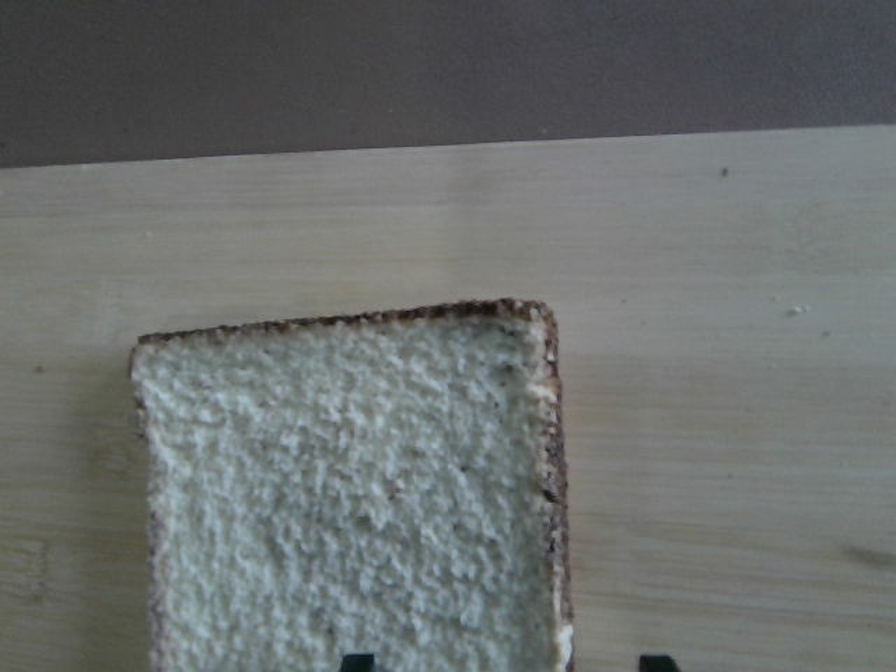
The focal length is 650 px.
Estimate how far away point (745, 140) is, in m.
0.163
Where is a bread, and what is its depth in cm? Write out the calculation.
Pixel: (322, 559)
Opposite edges: (150, 510), (564, 483)
Apparent size = sqrt((564 - 150)**2 + (510 - 483)**2) = 415 px
Real size ~ 11.3 cm
Depth = focal length * real size / apparent size = 650 * 11.3 / 415 = 17.7 cm
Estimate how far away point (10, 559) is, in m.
0.190
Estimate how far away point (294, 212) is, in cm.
18.4
